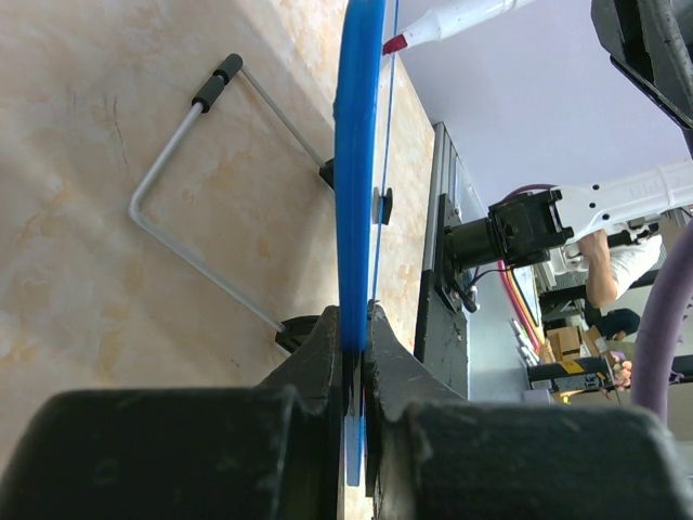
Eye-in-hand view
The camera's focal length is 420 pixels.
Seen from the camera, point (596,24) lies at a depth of 6.2 inches.
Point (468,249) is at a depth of 21.8 inches.
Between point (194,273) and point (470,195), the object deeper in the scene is point (470,195).
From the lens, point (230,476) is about 1.2 inches away.
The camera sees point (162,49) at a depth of 9.0 inches.
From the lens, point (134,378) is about 6.7 inches away.
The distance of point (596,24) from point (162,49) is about 8.2 inches.
